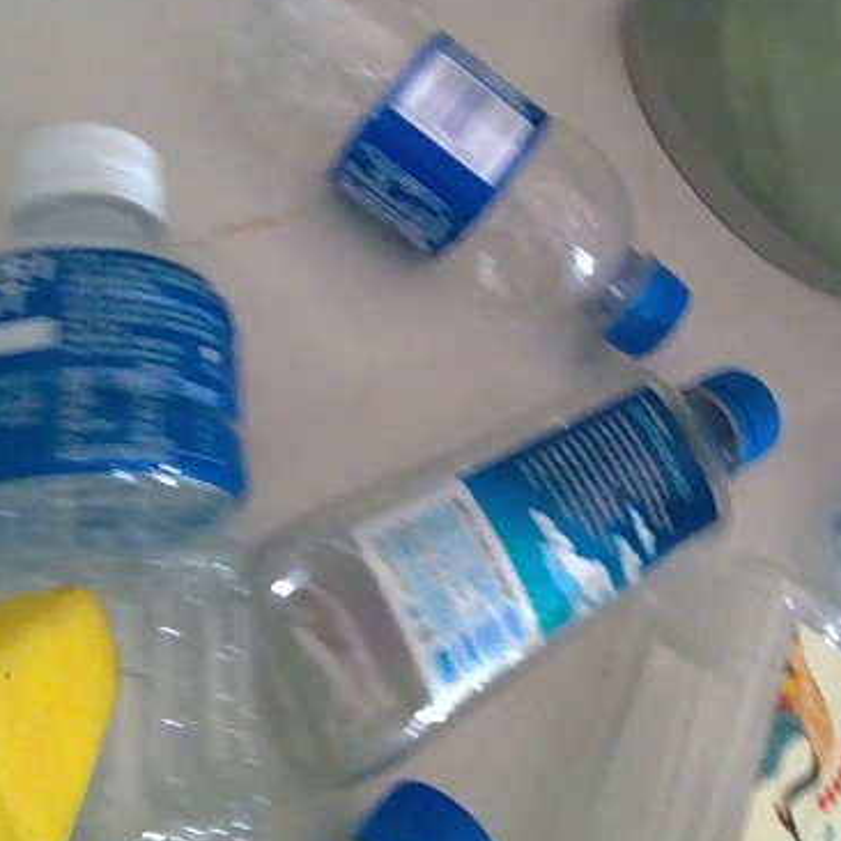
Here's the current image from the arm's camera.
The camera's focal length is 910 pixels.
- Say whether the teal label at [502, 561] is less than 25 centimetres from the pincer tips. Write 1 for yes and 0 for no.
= 1
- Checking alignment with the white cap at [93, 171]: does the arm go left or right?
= left
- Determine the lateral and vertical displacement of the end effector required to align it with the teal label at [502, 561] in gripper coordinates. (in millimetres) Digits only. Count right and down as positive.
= (-12, 66)
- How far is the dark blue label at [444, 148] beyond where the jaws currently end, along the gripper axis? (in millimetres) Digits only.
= 172
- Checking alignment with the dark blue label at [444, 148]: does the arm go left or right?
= left
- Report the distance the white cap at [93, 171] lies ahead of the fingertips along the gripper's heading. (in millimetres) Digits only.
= 120
